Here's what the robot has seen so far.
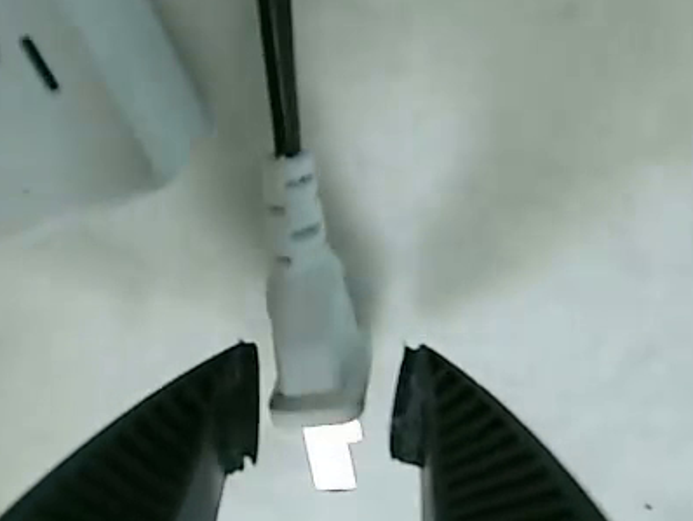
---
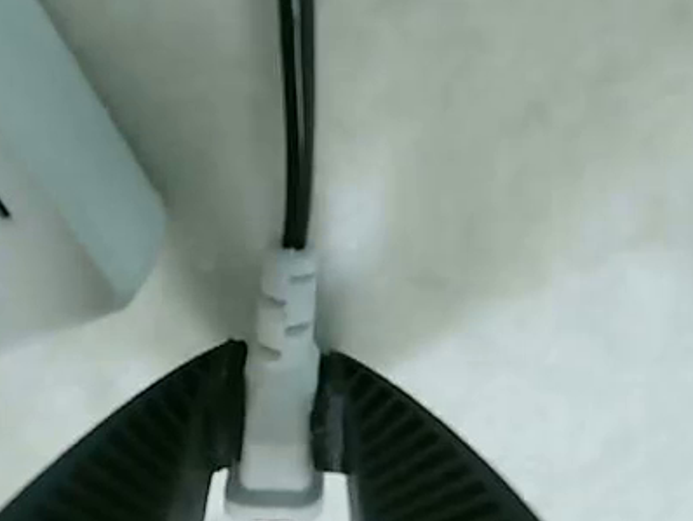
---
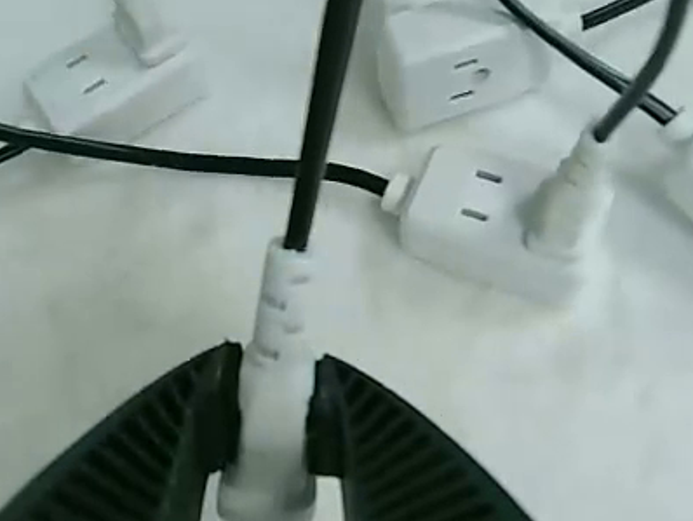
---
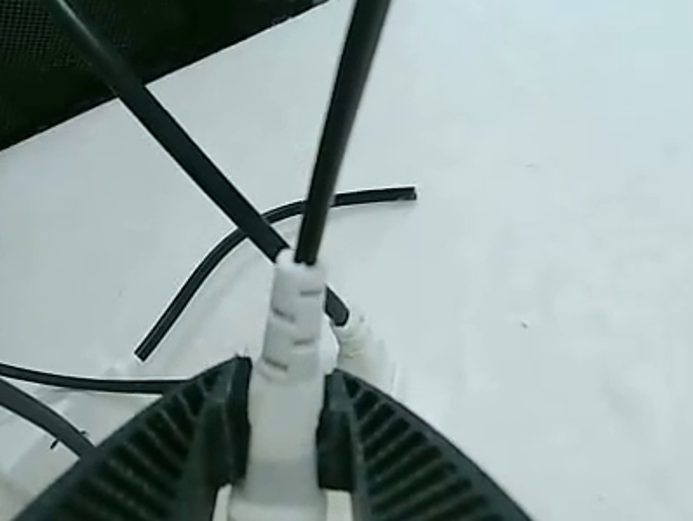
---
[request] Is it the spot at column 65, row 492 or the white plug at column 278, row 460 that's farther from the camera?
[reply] the white plug at column 278, row 460
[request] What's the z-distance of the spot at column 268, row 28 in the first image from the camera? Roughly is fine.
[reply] 11 cm
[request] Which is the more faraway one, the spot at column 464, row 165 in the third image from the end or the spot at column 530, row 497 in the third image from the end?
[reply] the spot at column 530, row 497 in the third image from the end
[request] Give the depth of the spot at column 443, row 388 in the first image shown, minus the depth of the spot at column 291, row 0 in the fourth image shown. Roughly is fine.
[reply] -42 cm
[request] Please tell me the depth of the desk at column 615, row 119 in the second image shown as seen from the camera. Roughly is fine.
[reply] 10 cm
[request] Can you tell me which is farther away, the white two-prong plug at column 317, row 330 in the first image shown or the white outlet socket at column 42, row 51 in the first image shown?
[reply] the white two-prong plug
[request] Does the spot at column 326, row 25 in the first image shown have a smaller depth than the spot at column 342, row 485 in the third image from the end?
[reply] yes
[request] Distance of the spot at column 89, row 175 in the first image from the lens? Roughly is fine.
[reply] 10 cm
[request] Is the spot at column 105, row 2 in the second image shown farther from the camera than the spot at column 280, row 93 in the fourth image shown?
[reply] no
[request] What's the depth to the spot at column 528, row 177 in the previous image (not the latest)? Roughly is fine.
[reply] 21 cm
